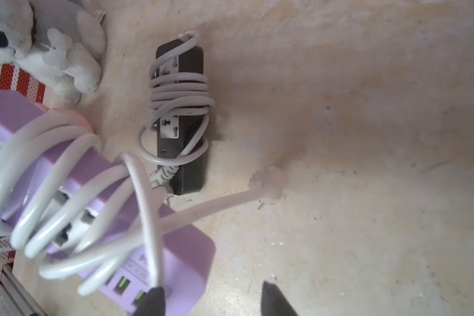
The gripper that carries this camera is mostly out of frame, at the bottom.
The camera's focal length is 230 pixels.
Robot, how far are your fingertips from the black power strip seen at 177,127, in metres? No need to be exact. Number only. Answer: 0.19
